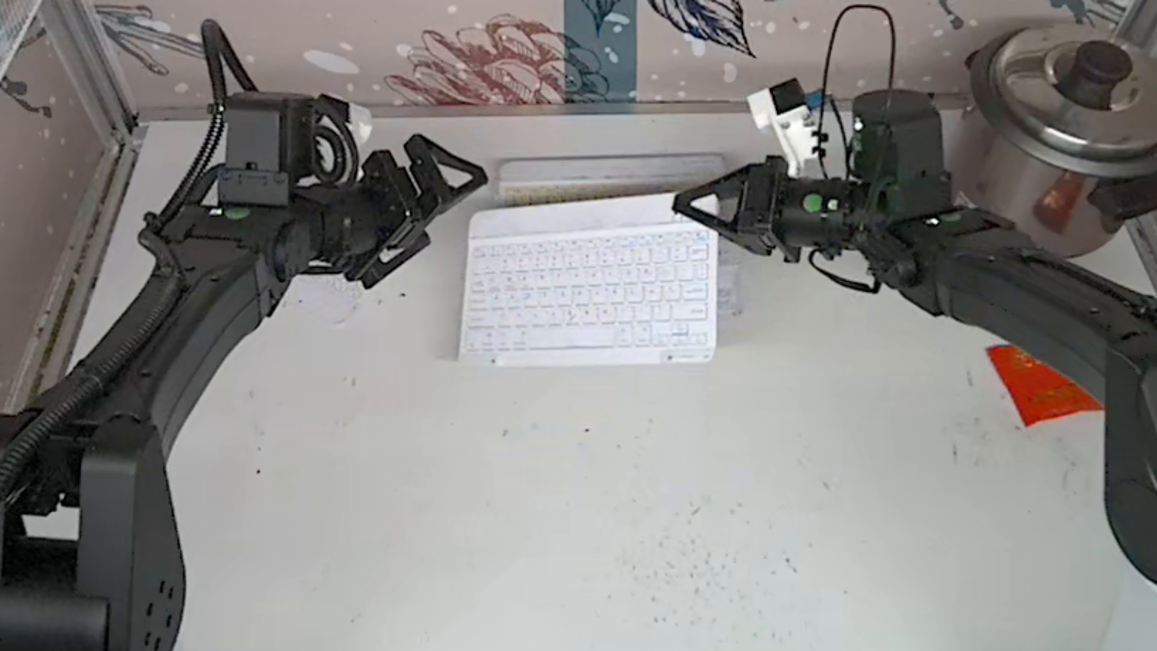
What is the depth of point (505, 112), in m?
1.278
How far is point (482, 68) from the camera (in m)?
1.237
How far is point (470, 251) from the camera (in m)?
0.983
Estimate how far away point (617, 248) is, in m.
0.915
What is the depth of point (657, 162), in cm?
111.7
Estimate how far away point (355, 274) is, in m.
0.834
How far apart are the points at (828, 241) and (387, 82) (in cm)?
62.8
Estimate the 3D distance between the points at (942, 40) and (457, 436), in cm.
72.1
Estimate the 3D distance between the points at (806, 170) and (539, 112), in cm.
48.4
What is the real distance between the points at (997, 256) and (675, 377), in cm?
39.9
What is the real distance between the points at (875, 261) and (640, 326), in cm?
21.7
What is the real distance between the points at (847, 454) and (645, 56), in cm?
52.1
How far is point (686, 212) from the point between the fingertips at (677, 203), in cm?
1.8
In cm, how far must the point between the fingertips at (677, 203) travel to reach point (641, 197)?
3.1
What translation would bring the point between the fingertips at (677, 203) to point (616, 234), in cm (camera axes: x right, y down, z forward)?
-5.3, 2.8, 0.9
